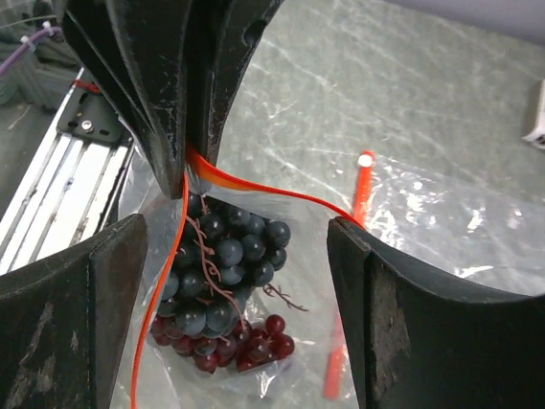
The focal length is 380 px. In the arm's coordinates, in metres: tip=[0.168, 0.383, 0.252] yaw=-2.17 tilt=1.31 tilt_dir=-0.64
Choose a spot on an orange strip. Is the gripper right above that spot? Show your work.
Orange strip: pixel (338, 353)
Going straight down, the gripper lands at: (222, 266)
Gap right in the picture: about 0.126 m
Gap up in the picture: about -0.052 m
Picture right, in the arm's axes = (cos(yaw), sin(yaw)) = (cos(-2.17), sin(-2.17)) = (-0.564, -0.826)
Picture up, in the arm's axes = (-sin(yaw), cos(yaw)) = (0.826, -0.564)
Move = gap right * picture right + gap up * picture up = 0.126 * (-0.564, -0.826) + (-0.052) * (0.826, -0.564) = (-0.114, -0.075) m
New position = tip + move = (0.168, 0.383) + (-0.114, -0.075) = (0.054, 0.308) m
Distance to move = sqrt((-0.114)^2 + (-0.075)^2) = 0.136 m
Lined up (within 0.02 m)? 0.136 >= 0.02, so no
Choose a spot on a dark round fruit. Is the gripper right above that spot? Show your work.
Dark round fruit: pixel (277, 231)
Going straight down, the gripper lands at: (222, 266)
Gap right in the picture: about 0.038 m
Gap up in the picture: about 0.028 m
Picture right, in the arm's axes = (cos(yaw), sin(yaw)) = (cos(-2.17), sin(-2.17)) = (-0.564, -0.826)
Picture up, in the arm's axes = (-sin(yaw), cos(yaw)) = (0.826, -0.564)
Move = gap right * picture right + gap up * picture up = 0.038 * (-0.564, -0.826) + 0.028 * (0.826, -0.564) = (0.002, -0.047) m
New position = tip + move = (0.168, 0.383) + (0.002, -0.047) = (0.170, 0.336) m
Distance to move = sqrt(0.002^2 + (-0.047)^2) = 0.047 m
Lined up (within 0.02 m)? 0.047 >= 0.02, so no
